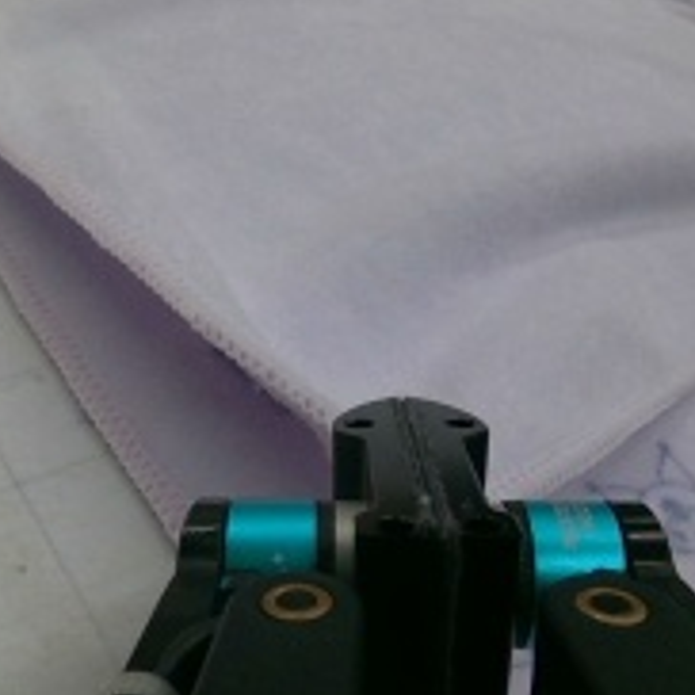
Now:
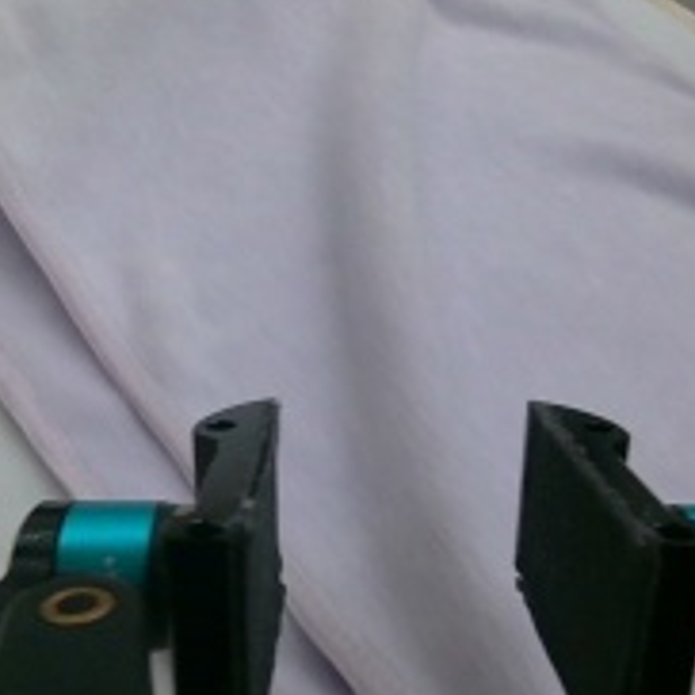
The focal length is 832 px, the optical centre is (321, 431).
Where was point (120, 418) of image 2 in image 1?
hidden
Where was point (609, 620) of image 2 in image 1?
on the gripper
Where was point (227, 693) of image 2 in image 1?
on the gripper
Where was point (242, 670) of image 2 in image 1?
on the gripper
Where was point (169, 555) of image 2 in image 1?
on the gripper
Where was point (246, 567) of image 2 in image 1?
on the gripper
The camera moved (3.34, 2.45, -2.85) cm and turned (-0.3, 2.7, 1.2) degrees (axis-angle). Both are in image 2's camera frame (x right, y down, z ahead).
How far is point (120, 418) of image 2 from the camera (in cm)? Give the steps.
Same point in image 1: hidden, so can't triangulate
Depth ≈ 17.6 cm
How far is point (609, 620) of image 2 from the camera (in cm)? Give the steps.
Same point in image 1: it moves with the camera, so can't triangulate
Depth ≈ 7.9 cm
